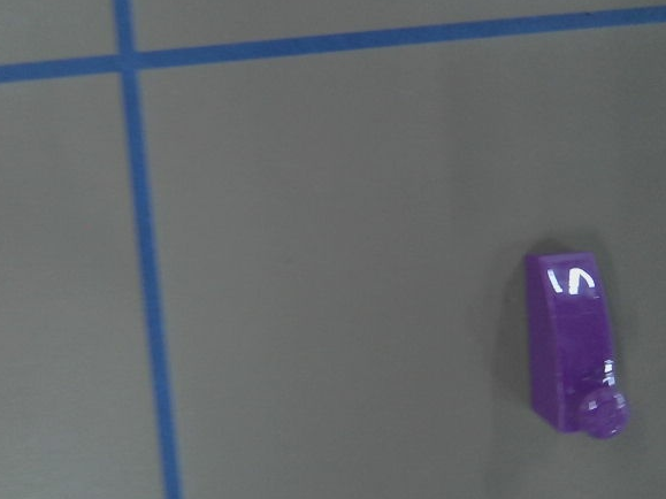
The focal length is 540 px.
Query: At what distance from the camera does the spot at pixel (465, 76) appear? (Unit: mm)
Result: 286
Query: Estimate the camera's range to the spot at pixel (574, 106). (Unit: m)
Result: 0.292
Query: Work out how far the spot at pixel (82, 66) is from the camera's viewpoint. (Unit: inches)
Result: 10.7
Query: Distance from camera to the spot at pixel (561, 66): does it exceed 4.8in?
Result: Yep.
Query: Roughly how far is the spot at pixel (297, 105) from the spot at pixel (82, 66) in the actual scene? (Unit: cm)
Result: 10.9
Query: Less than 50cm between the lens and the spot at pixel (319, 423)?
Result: Yep.
